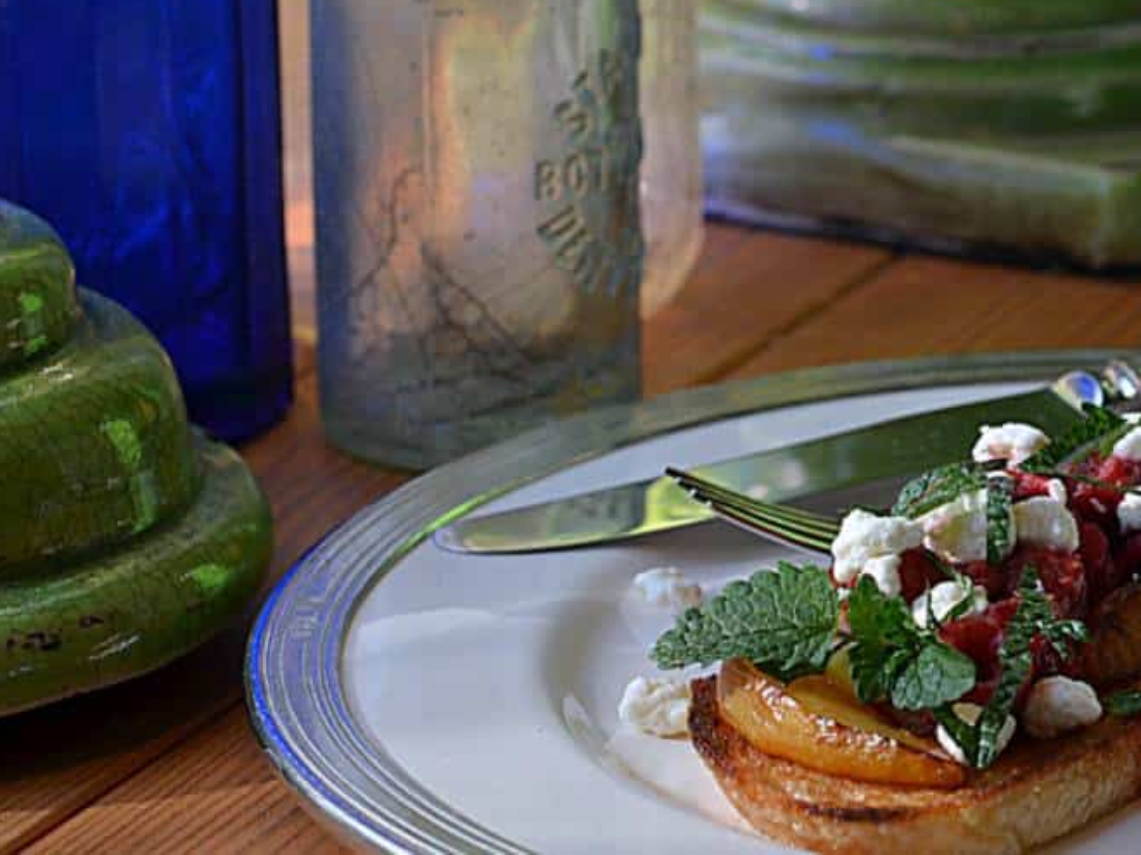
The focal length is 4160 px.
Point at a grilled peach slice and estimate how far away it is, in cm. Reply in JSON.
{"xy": [828, 729], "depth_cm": 57.9}
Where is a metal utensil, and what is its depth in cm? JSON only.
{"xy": [1124, 382], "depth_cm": 70.6}
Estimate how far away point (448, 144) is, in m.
0.701
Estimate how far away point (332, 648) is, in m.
0.614
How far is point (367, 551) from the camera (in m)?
0.641
